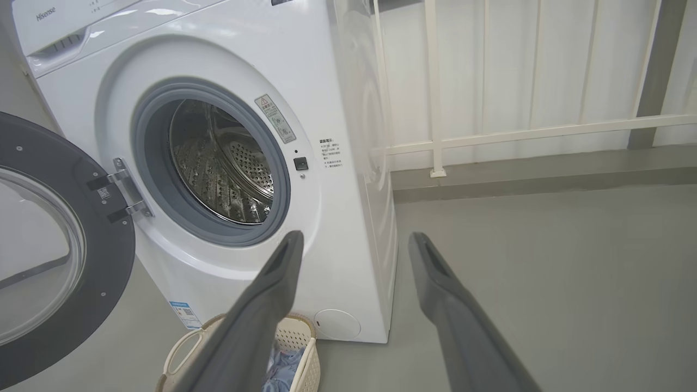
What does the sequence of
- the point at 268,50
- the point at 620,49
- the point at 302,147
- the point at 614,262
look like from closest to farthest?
the point at 268,50, the point at 302,147, the point at 614,262, the point at 620,49

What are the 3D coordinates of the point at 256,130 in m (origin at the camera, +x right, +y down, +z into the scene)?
(-0.141, -0.106, 0.428)

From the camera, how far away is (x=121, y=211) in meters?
0.530

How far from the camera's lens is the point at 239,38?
36.0 cm

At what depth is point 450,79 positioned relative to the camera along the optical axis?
107.8 cm

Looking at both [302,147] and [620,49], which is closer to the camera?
[302,147]

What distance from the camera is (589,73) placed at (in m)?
0.918

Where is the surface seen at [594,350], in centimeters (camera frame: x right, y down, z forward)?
(48.5, 29.9, 49.7)

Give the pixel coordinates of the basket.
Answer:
(305, 348)

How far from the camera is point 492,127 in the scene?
3.677ft

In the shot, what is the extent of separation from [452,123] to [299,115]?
0.950 meters

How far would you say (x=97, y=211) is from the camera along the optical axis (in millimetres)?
491

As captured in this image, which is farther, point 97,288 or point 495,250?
point 495,250

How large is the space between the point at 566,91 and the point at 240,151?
120.1 cm

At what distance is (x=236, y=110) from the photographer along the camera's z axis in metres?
0.421

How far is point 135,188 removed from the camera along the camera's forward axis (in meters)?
0.549

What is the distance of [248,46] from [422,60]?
0.878m

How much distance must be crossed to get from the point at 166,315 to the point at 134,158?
57.0 centimetres

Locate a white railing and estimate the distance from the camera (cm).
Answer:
(491, 138), 109.3 cm
